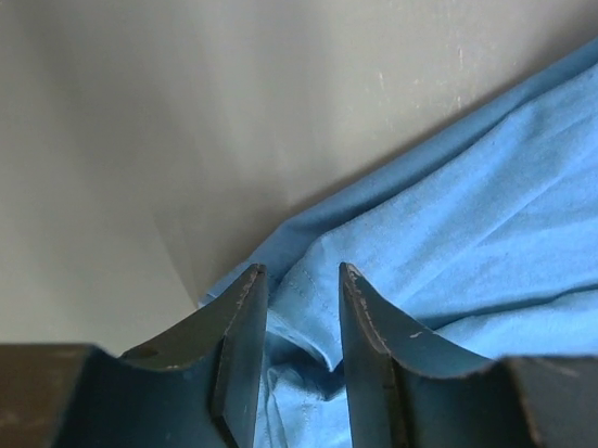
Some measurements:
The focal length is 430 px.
The surface at (256, 94) and the surface at (443, 20) sit about 3 inches from each other.
Measured from the camera, the surface at (256, 94) is 6 inches away.
Straight-line distance, the surface at (167, 343) to the surface at (128, 177): 4 inches.
The direct distance between the surface at (334, 128) and the surface at (450, 36) works out to 2 inches.
